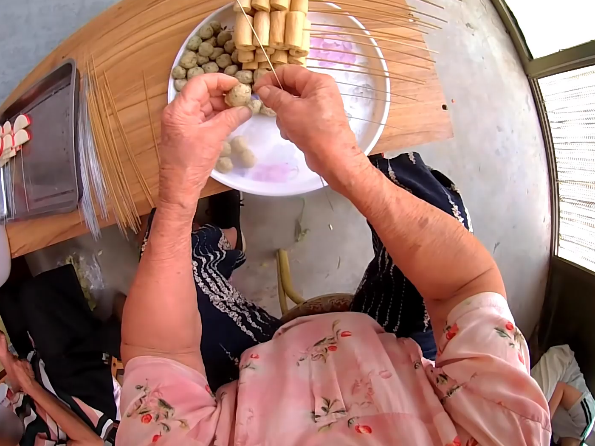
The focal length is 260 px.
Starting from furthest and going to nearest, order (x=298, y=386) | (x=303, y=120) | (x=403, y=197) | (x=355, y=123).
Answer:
(x=355, y=123) → (x=298, y=386) → (x=403, y=197) → (x=303, y=120)

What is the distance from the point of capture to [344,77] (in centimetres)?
37.1

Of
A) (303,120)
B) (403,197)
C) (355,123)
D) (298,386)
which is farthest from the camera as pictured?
(355,123)

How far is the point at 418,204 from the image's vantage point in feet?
0.732

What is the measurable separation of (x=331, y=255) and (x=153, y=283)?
59.1 centimetres

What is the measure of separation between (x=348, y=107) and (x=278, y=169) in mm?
153

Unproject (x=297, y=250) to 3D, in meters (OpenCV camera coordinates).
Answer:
(0.001, 0.080, 0.751)

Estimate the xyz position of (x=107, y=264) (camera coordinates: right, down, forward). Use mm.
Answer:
(-688, 165, 761)

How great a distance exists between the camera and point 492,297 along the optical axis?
0.192 m

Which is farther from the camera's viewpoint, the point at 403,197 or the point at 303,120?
the point at 403,197

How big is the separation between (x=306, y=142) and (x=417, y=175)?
0.678ft

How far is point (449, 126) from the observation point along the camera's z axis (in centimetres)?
39.7

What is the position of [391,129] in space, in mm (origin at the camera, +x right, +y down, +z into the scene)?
(157, -152, 395)

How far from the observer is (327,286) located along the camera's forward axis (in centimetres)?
77.9

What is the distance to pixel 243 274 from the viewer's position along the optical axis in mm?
770

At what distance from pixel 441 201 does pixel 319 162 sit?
0.564 feet

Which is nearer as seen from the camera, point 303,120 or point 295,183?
point 303,120

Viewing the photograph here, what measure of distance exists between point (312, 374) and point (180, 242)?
213mm

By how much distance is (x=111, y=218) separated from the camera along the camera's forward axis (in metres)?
0.418

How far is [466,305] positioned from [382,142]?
0.955 ft

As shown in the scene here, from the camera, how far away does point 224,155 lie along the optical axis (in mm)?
382

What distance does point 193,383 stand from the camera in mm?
218

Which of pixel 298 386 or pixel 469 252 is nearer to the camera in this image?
pixel 469 252
